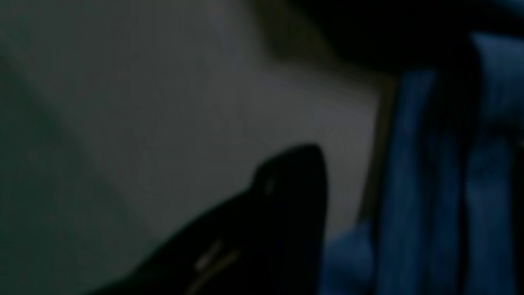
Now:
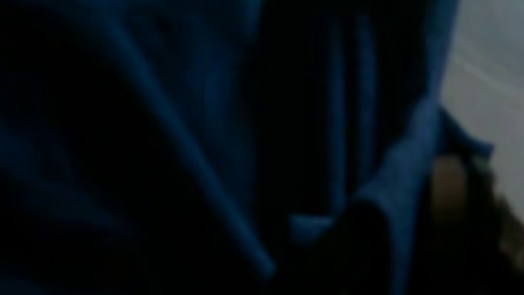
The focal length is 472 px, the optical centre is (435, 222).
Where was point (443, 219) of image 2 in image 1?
moved
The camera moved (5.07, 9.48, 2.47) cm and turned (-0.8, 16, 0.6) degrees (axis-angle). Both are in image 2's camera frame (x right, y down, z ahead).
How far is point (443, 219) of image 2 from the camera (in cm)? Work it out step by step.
Same point in image 1: it moved, so can't triangulate
Depth by eye ≈ 10.1 cm
